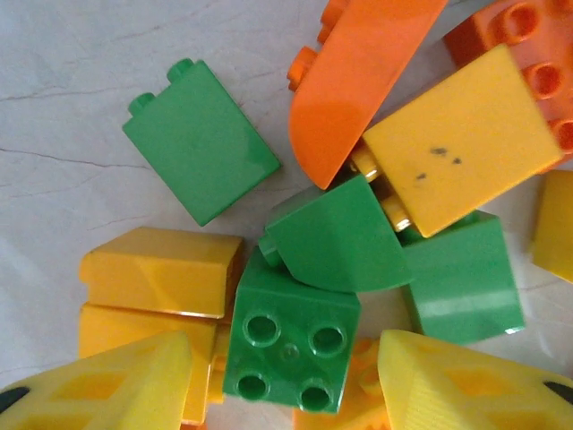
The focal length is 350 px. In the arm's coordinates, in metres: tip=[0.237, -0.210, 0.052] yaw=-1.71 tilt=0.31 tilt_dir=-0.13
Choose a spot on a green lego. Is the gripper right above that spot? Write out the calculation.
Green lego: pixel (292, 361)
Spot straight below the gripper: (284, 349)
Gap right in the picture ≈ 0.002 m
Gap up in the picture ≈ 0.000 m
Picture right, in the arm's axes = (cos(yaw), sin(yaw)) = (cos(-1.71), sin(-1.71)) = (-0.139, -0.990)
Picture up, in the arm's axes = (-sin(yaw), cos(yaw)) = (0.990, -0.139)
Move = gap right * picture right + gap up * picture up = 0.002 * (-0.139, -0.990) + 0.000 * (0.990, -0.139) = (0.000, -0.002) m
New position = tip + move = (0.237, -0.210) + (0.000, -0.002) = (0.237, -0.212) m
Distance to move = sqrt(0.000^2 + (-0.002)^2) = 0.002 m
Lined up (within 0.02 m)? 0.002 < 0.02, so yes
